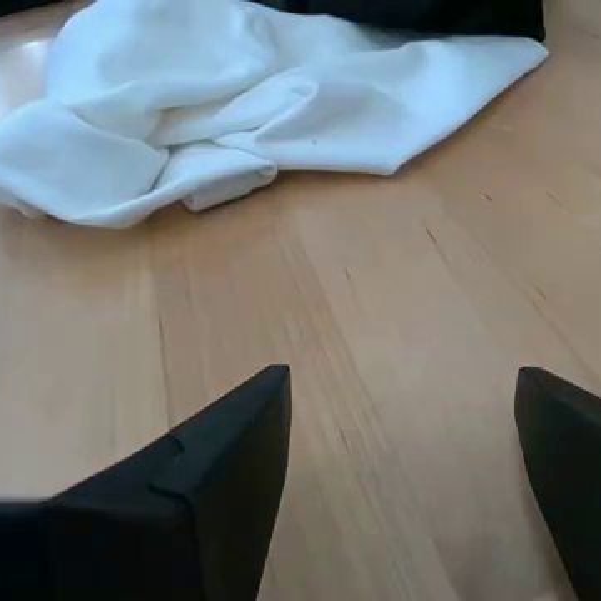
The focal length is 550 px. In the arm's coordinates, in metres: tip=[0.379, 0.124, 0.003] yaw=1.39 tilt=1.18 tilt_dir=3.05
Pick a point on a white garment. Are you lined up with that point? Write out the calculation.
White garment: at (242, 84)
Spot straight below the gripper: (427, 452)
Gap right in the image: about -0.057 m
Gap up in the image: about 0.147 m
Image right, in the arm's axes = (cos(yaw), sin(yaw)) = (cos(1.39), sin(1.39)) = (0.180, 0.984)
Image up, in the arm's axes = (-sin(yaw), cos(yaw)) = (-0.984, 0.180)
Move = gap right * image right + gap up * image up = -0.057 * (0.180, 0.984) + 0.147 * (-0.984, 0.180) = (-0.155, -0.030) m
New position = tip + move = (0.379, 0.124) + (-0.155, -0.030) = (0.224, 0.094) m
Distance to move = sqrt((-0.155)^2 + (-0.030)^2) = 0.158 m
Lined up (within 0.02 m)? 0.158 >= 0.02, so no
